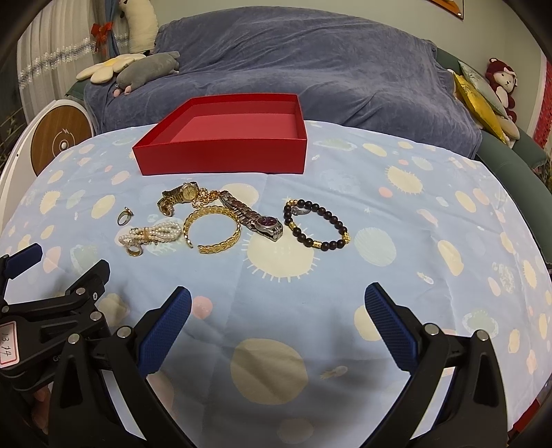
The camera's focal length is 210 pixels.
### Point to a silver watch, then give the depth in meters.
(x=257, y=221), 0.205 m

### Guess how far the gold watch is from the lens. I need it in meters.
The camera is 0.226 m from the gold watch.

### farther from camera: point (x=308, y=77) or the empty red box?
Point (x=308, y=77), I'd say.

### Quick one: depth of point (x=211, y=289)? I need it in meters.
About 0.162 m.

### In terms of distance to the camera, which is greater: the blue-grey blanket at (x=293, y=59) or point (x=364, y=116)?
I'd go with the blue-grey blanket at (x=293, y=59).

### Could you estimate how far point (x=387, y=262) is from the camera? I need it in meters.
I'd estimate 0.182 m.

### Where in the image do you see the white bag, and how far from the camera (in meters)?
No white bag in view, so I can't say.

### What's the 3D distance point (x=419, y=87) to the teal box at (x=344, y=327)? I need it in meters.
The camera can't see the teal box from here.

